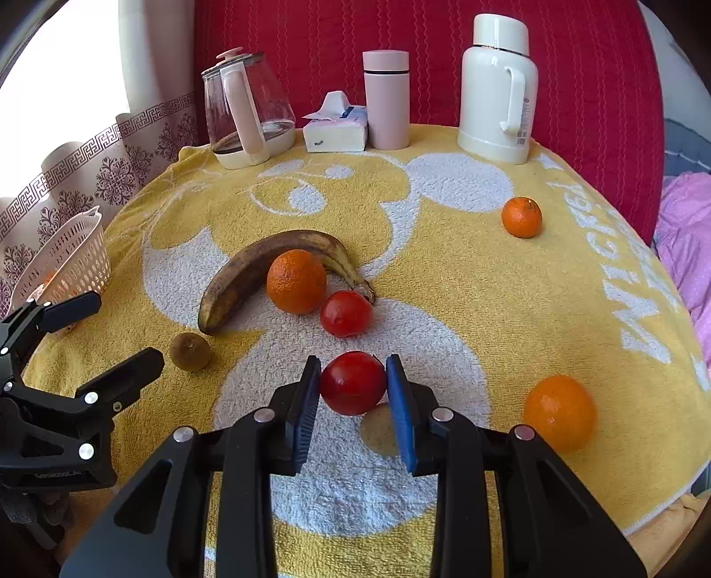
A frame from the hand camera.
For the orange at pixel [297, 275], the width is 1.4 inches.
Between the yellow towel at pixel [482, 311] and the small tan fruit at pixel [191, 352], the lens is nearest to the small tan fruit.
